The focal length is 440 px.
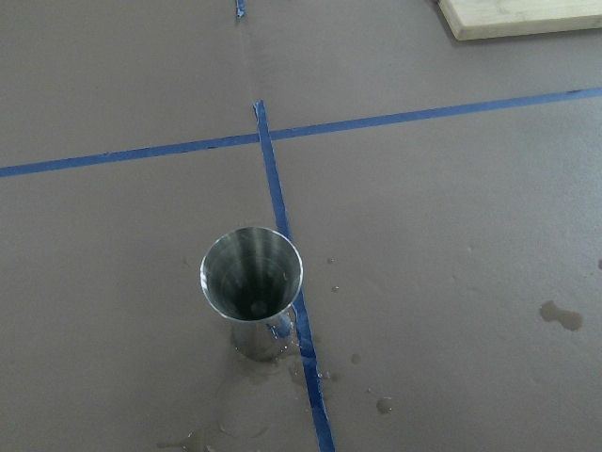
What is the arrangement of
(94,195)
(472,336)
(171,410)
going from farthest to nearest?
1. (94,195)
2. (472,336)
3. (171,410)

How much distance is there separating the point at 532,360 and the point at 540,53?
1.035 ft

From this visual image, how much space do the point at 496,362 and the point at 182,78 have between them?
35.8 cm

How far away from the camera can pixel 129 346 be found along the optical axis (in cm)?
30.1

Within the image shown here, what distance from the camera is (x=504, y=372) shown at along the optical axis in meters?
0.300

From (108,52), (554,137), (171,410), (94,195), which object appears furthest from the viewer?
(108,52)

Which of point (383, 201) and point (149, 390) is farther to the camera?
point (383, 201)

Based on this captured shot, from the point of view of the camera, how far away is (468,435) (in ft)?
0.923

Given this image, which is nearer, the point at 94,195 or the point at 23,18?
the point at 94,195

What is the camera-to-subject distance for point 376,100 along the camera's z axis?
0.408m

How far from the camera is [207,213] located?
0.349 metres

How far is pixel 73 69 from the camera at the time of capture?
1.361 feet

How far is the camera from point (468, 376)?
0.979ft

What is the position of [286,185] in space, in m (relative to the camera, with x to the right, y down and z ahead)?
(-0.013, -0.035, 0.363)

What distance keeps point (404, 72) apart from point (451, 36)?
7.5 centimetres

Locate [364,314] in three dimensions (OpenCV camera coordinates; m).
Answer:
(0.045, 0.062, 0.316)

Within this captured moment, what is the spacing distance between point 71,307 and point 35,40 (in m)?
0.288

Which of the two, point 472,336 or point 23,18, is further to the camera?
point 23,18

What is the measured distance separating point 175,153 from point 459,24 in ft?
1.010

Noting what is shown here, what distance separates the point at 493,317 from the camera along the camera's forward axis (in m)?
0.317

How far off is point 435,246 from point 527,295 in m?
0.075

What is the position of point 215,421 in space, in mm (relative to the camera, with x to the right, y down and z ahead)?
(-55, 124, 281)

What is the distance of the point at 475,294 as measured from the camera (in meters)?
0.325
